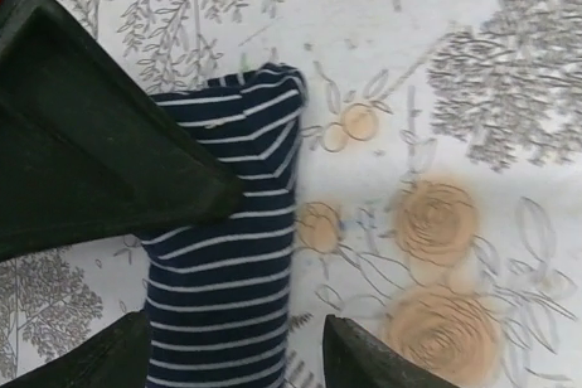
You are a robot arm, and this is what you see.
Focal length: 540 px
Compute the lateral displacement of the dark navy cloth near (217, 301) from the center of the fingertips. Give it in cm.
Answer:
0.6 centimetres to the left
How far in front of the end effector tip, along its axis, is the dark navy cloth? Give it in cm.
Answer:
2.4 centimetres
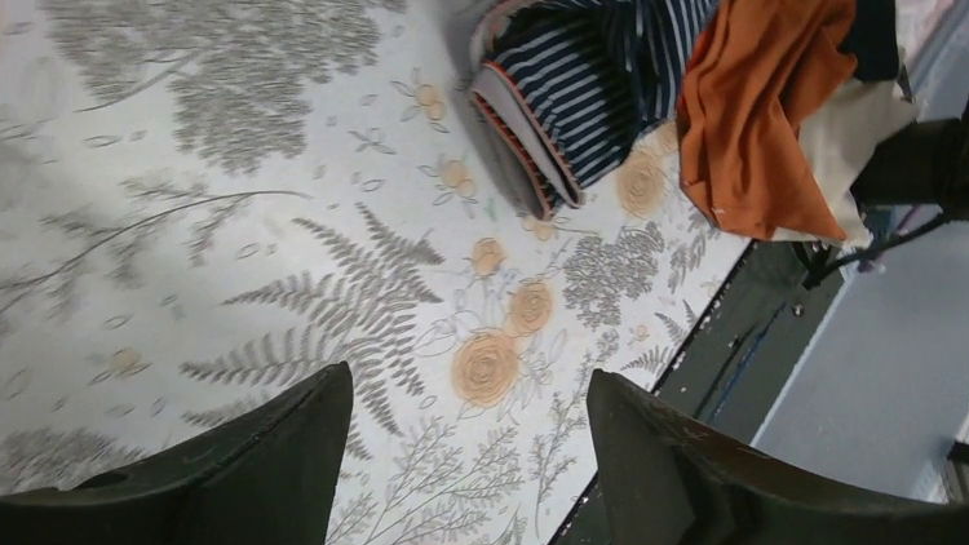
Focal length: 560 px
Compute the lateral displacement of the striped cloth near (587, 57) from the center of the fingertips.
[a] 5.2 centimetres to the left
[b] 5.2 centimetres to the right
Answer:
b
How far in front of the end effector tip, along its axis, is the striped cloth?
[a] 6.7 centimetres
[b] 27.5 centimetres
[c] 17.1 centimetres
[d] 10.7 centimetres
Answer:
c
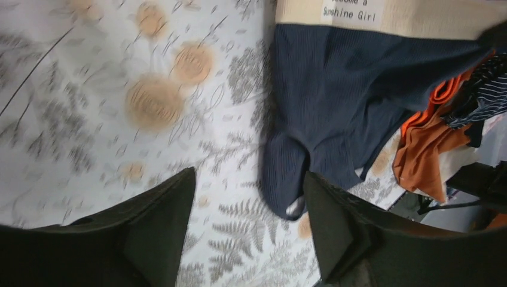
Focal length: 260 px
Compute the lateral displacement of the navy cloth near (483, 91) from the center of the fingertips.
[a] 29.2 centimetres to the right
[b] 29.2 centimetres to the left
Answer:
a
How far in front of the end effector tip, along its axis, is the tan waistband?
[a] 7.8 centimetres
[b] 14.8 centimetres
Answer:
b
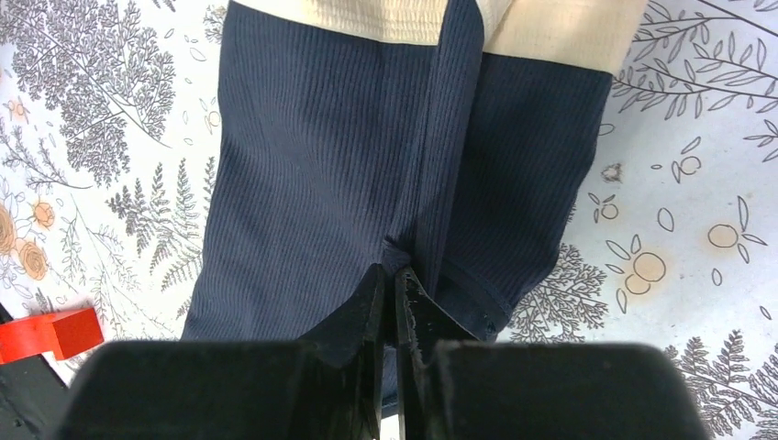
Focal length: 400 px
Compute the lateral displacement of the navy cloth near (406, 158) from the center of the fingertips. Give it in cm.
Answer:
0.6 centimetres to the right
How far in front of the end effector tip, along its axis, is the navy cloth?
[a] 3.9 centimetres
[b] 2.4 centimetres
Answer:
a
